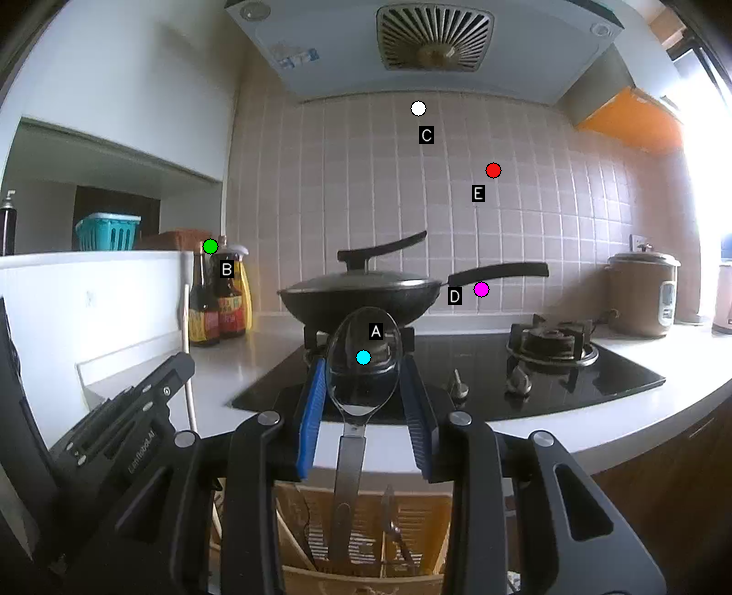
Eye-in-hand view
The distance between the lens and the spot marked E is 72 cm.
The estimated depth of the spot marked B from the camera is 73 cm.
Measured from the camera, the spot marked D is 77 cm away.
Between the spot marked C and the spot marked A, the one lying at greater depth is the spot marked C.
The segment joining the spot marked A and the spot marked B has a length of 77 cm.
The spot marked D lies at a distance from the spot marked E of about 37 cm.
